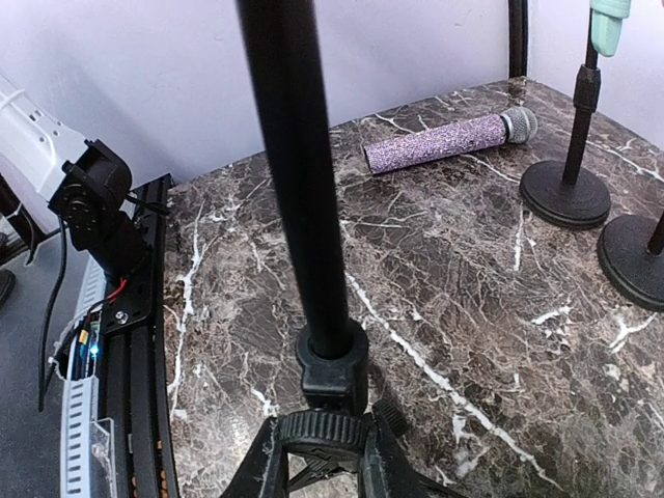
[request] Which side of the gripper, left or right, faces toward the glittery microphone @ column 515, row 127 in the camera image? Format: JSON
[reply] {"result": "right"}
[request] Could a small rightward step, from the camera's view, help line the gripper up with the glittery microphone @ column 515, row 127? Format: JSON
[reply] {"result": "yes"}
